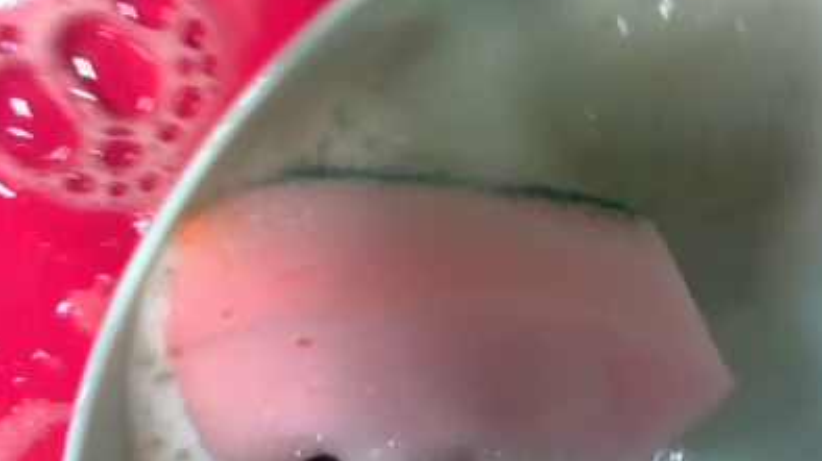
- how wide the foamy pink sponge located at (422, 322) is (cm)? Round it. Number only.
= 3
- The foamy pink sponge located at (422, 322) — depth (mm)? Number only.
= 80
